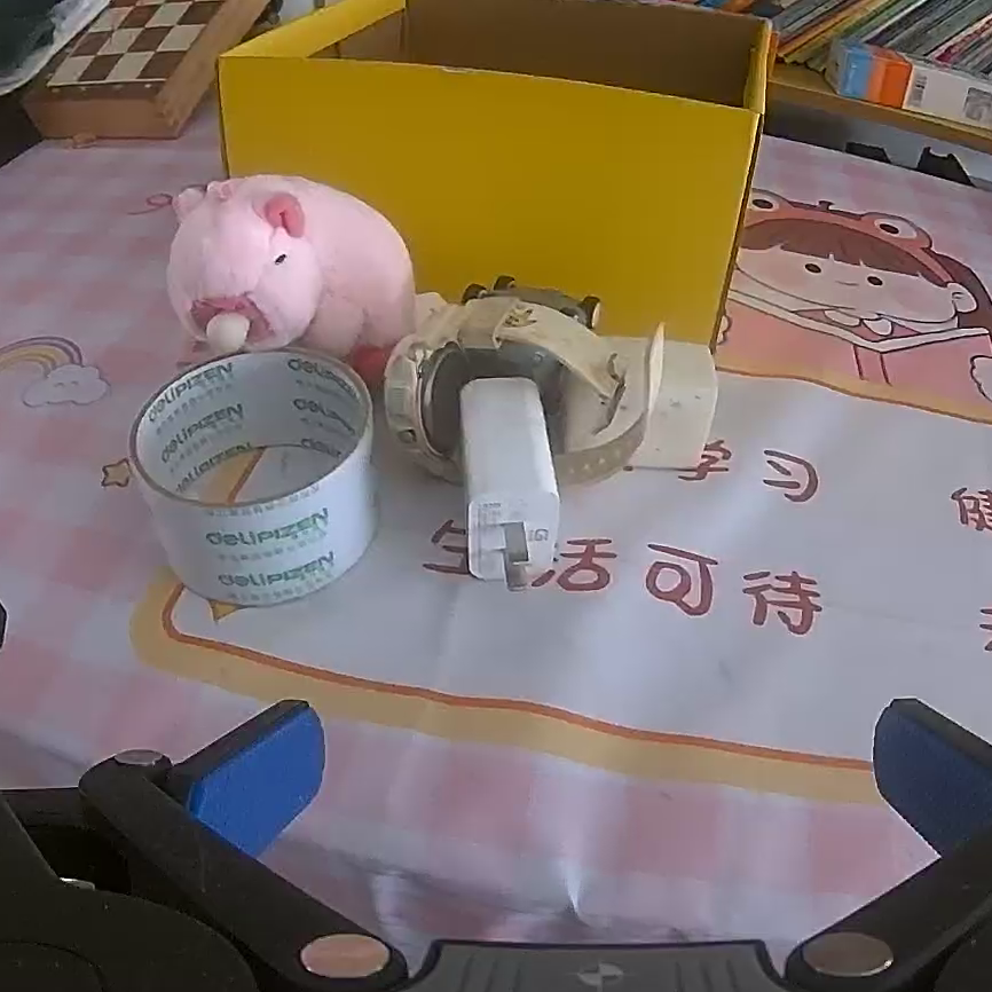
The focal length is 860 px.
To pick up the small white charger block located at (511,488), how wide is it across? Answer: Around 1.1 inches.
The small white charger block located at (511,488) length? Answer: Around 2.7 inches.
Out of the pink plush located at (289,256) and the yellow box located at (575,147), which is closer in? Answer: The pink plush.
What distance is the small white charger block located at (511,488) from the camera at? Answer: Around 9.9 inches.
